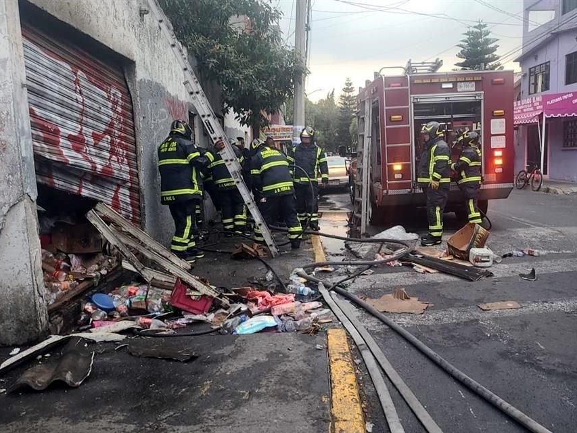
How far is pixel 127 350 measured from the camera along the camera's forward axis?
407 centimetres

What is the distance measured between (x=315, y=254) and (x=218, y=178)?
7.90 ft

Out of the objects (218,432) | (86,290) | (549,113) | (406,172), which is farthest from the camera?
(549,113)

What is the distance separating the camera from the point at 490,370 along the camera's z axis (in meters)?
3.71

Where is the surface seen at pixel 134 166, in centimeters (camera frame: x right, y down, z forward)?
(-209, -67, 682)

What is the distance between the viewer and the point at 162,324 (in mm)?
4670

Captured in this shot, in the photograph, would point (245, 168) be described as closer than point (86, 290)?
No

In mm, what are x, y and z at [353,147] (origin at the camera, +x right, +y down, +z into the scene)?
(1880, -2011, 14765)

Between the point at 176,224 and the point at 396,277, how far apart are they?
309cm

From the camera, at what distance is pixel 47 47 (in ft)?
16.2

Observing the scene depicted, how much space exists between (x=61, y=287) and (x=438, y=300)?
3824 millimetres

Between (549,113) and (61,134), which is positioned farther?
(549,113)

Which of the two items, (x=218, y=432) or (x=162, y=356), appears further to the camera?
(x=162, y=356)

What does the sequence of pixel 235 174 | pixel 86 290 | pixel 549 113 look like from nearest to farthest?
1. pixel 86 290
2. pixel 235 174
3. pixel 549 113

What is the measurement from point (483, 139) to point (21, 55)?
7511 mm

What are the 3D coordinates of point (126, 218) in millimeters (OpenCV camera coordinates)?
(-2098, 22, 6502)

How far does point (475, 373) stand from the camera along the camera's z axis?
367 centimetres

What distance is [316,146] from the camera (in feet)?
32.6

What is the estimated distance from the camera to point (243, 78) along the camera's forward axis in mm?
11415

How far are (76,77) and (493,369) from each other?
4.98 metres

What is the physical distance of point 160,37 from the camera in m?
7.95

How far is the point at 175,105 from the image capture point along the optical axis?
8.74 metres

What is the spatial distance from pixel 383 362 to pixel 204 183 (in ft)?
20.2
